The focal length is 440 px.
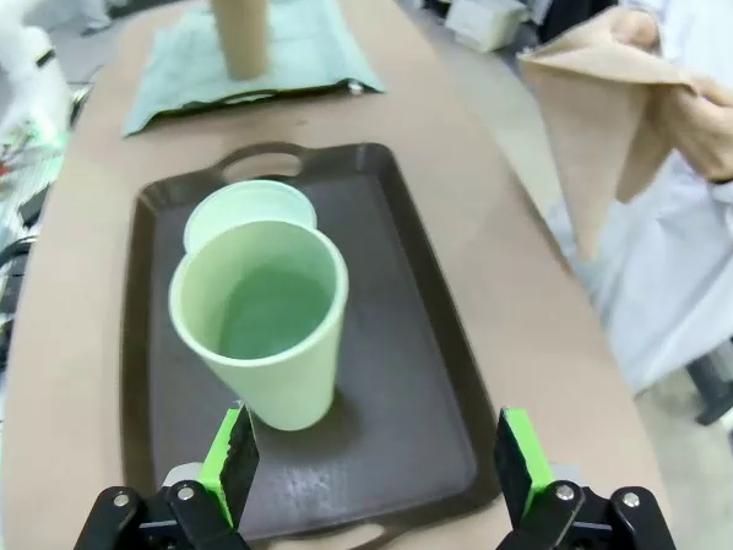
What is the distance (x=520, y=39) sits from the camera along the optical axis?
99.05 inches

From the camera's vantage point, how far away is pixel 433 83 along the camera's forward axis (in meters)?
0.597

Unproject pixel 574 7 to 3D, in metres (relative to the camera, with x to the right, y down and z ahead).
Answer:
(1.045, -1.365, 1.800)

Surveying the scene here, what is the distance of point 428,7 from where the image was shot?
9.040 ft

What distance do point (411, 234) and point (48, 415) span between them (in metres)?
0.387

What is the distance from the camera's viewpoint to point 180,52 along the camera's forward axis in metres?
0.637

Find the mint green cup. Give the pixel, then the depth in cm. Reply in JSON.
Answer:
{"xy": [267, 323], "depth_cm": 31.1}

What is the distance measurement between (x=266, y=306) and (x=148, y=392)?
146mm

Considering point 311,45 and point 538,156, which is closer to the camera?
point 311,45

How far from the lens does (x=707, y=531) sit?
97.7cm

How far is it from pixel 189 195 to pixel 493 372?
362mm

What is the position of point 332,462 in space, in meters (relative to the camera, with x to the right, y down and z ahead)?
(-0.026, 0.141, 0.314)

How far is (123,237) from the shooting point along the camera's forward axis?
1.433 ft

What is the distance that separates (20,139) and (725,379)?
86.37 inches

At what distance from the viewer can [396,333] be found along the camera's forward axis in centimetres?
37.5

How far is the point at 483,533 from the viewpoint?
28.3 centimetres

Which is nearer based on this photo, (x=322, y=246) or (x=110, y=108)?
(x=322, y=246)

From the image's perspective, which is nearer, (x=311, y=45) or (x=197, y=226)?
(x=197, y=226)
